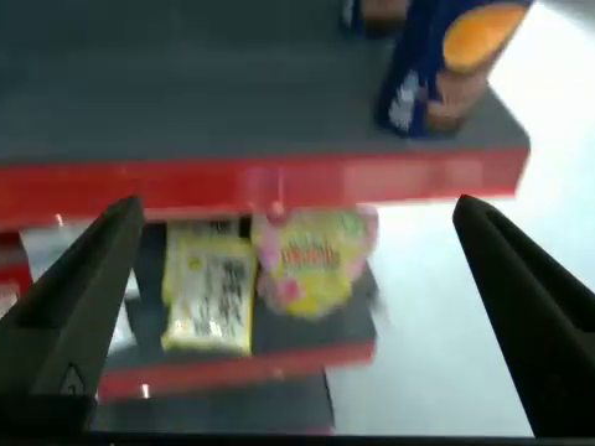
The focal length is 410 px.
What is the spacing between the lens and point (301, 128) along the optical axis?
0.973ft

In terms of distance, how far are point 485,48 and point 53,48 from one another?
32.5 centimetres

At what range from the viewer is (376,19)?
377 millimetres

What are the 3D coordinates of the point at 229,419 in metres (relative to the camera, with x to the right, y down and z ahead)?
(-0.152, 0.443, 0.912)

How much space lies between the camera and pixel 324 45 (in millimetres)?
382

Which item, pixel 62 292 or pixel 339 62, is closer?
pixel 62 292

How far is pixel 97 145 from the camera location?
0.845 feet

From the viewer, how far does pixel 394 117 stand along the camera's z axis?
29.4 centimetres

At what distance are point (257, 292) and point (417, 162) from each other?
1.402ft

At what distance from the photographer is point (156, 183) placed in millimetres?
259

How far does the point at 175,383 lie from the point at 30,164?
46.5 centimetres

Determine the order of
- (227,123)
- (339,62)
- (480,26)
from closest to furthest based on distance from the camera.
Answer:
(480,26) < (227,123) < (339,62)

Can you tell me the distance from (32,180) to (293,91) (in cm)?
19.8

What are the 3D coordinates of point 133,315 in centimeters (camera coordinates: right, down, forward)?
(-25.5, 14.4, 61.9)

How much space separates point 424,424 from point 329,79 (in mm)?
968

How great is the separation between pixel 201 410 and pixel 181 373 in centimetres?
37.2

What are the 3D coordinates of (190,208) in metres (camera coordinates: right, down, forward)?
(-0.073, -0.010, 0.275)

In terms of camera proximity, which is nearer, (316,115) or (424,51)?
(424,51)

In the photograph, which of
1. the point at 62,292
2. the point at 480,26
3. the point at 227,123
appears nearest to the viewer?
the point at 62,292

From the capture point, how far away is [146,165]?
253 mm

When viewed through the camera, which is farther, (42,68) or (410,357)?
(410,357)

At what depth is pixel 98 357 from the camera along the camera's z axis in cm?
8.9

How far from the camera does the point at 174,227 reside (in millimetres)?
690
